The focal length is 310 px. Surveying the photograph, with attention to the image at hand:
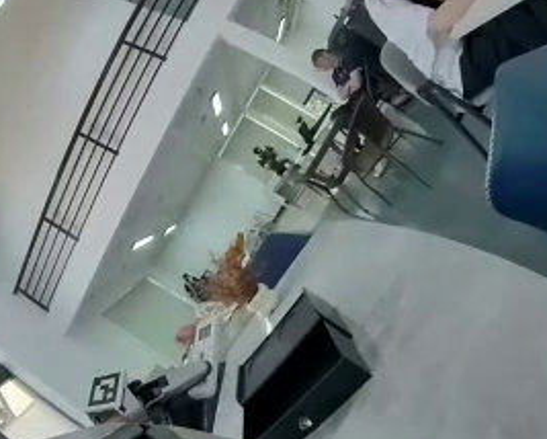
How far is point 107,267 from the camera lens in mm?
4390

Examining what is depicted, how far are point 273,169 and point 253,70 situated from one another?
6.458 ft

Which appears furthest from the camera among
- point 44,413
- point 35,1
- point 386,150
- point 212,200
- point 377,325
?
point 212,200

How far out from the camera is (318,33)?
5.556 metres

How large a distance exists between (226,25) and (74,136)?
2494 mm

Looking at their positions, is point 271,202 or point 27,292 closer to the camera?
point 27,292

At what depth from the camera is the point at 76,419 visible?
303.4cm

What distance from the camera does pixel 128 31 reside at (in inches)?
143.85

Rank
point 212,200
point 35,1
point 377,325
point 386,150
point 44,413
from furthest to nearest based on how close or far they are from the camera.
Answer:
point 212,200 → point 35,1 → point 44,413 → point 386,150 → point 377,325

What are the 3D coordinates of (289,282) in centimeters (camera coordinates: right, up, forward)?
(6.0, -20.8, 107.9)

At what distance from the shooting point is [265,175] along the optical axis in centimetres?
710.6

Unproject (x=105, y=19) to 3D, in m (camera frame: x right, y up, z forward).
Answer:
(-2.028, 2.889, 3.589)

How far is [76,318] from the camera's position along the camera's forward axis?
13.822 feet

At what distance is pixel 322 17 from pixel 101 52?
3858 mm

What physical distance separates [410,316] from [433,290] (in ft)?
0.157

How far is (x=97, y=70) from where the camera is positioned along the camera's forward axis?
366.2cm

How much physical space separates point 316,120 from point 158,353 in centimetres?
582.8

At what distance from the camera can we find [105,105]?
3763 mm

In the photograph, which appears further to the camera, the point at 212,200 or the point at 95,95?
the point at 212,200

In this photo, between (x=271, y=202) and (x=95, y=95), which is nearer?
(x=95, y=95)

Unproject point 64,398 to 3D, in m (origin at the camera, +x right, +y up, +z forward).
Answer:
(-2.600, -2.389, 2.989)

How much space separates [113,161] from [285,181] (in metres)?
3.508

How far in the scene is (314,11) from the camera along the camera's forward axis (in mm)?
5433
